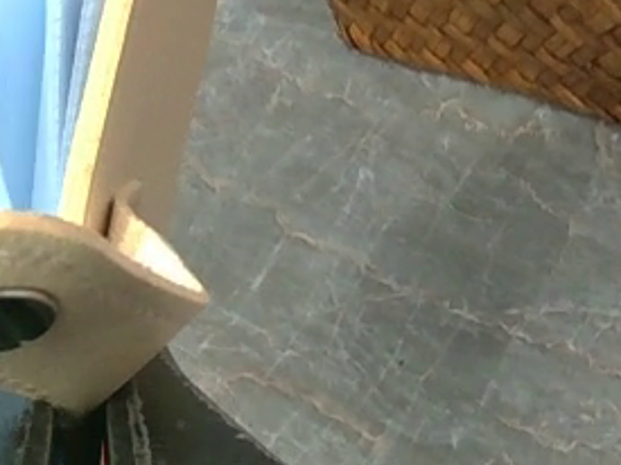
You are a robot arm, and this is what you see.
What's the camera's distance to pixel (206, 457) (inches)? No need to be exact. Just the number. 3
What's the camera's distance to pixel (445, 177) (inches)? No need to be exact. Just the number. 14
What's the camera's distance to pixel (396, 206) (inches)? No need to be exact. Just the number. 14
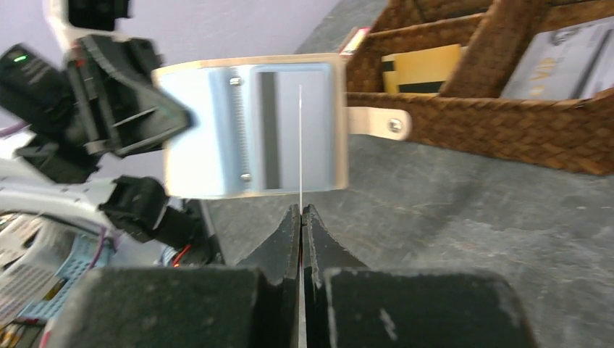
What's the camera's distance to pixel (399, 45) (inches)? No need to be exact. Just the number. 14
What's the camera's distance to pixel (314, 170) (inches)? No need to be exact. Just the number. 10
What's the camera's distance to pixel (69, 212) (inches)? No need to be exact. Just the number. 18
